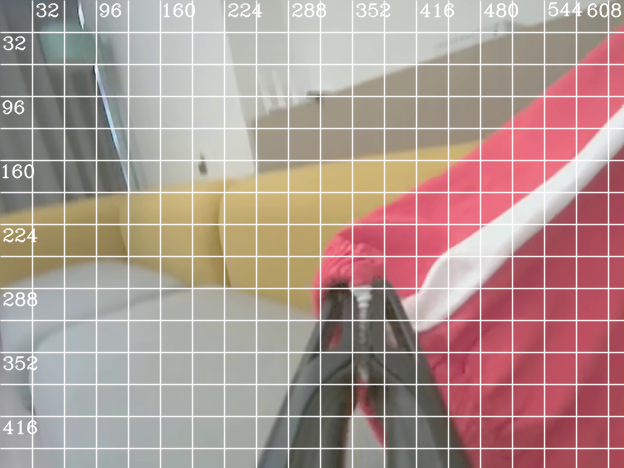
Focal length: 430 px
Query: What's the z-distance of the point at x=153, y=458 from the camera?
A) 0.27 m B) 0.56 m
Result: B
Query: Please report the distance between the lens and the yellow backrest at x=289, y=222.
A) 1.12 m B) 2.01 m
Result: A
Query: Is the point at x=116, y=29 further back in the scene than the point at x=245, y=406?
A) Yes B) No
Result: A
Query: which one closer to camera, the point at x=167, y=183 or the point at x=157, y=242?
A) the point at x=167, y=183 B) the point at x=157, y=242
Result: B
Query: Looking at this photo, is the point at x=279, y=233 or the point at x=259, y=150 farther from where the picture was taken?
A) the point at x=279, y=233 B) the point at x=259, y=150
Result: B
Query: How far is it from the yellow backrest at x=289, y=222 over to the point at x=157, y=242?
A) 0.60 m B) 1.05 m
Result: B
